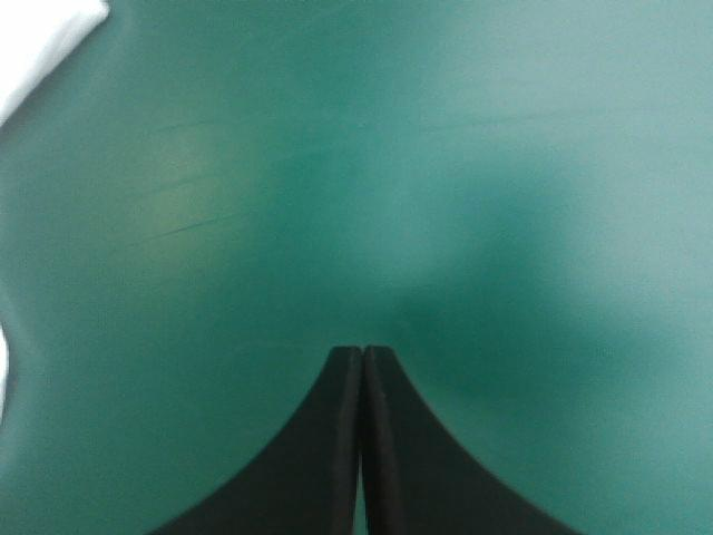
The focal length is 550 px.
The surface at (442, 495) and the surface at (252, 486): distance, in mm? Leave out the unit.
23

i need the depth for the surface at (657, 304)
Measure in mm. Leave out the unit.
132

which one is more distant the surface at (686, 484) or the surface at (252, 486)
surface at (686, 484)

